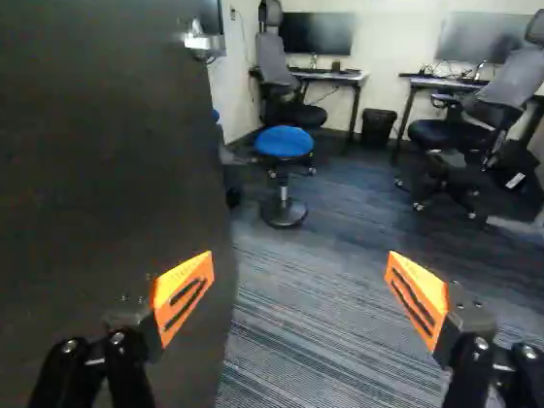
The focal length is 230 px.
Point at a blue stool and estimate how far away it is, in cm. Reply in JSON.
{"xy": [282, 146], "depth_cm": 121.5}
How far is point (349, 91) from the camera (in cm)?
271.8
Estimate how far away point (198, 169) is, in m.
0.60
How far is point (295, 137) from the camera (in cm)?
128.4
